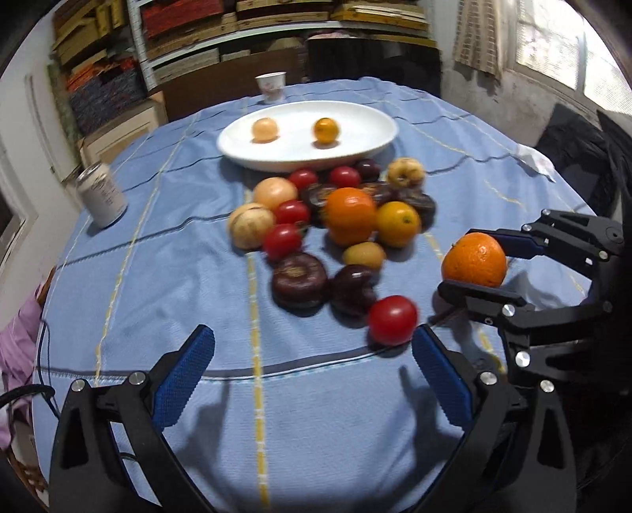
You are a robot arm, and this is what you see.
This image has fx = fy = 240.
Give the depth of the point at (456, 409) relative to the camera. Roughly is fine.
2 inches
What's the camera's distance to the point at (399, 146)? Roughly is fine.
12 inches
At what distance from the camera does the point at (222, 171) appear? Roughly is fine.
12 inches
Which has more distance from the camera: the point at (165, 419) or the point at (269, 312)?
the point at (269, 312)
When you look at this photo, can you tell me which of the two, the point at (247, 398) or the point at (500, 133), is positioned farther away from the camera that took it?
the point at (500, 133)
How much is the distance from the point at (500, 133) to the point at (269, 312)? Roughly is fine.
22 inches
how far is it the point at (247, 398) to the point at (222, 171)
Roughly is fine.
11 inches
